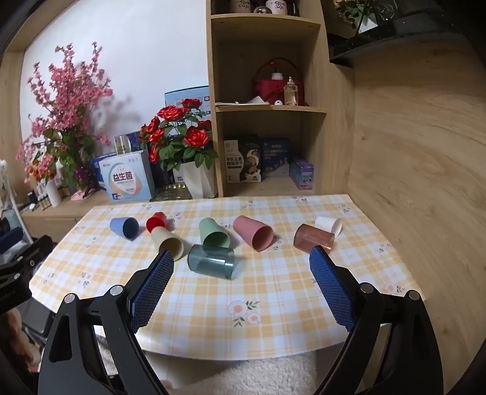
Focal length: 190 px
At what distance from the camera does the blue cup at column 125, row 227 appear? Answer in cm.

50.3

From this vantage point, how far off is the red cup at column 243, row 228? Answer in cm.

48.3

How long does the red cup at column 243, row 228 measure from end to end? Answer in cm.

11.8

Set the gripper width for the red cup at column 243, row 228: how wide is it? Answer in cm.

6.2

